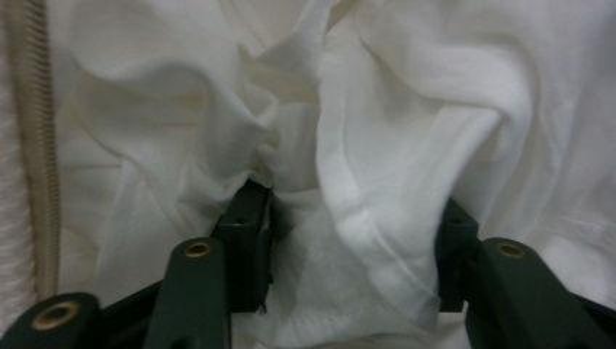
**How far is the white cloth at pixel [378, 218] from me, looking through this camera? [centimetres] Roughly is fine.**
~8 cm.

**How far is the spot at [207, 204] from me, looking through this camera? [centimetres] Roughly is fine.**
~9 cm.

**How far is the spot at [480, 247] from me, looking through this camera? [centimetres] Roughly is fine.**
~7 cm.

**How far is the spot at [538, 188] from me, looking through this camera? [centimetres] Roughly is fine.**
~10 cm.

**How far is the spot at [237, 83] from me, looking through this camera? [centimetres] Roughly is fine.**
~9 cm.

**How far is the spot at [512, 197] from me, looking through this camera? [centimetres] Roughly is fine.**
~10 cm.

